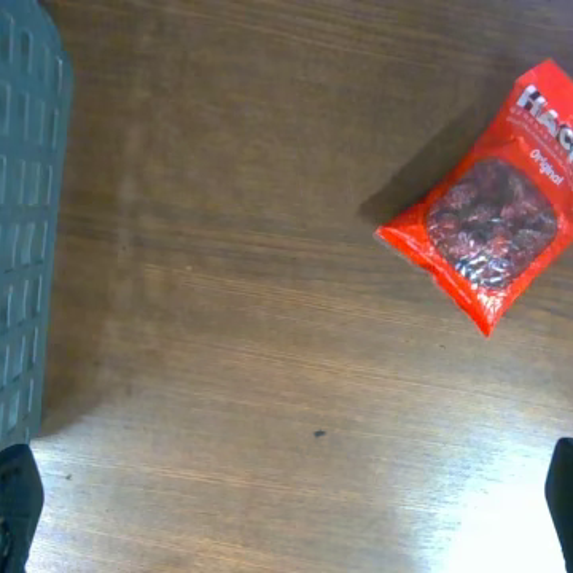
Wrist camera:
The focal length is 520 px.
**How far off is the red bag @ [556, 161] from whoever took this picture?
(A) 51.2 centimetres
(B) 35.1 centimetres
(C) 74.8 centimetres**
(B)

**how far is the red bag off the gripper centerline, left or right?
(A) right by 17.7 centimetres
(B) left by 17.7 centimetres**
(A)

